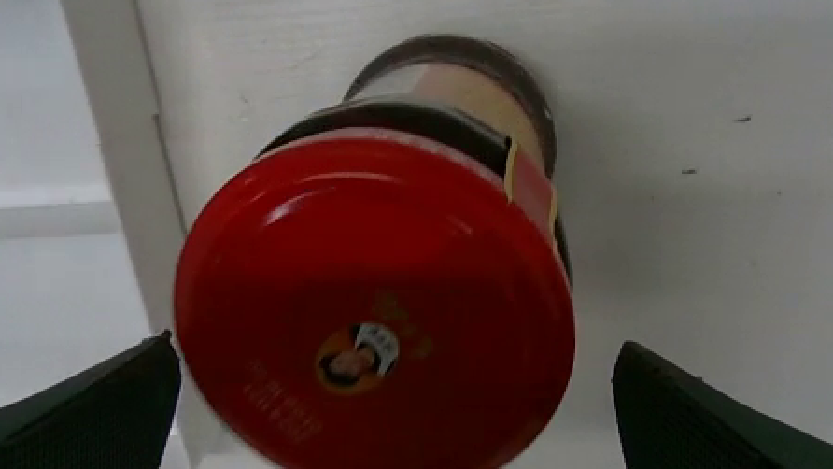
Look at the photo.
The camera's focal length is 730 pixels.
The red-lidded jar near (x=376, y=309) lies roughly 4 cm from the fingertips.
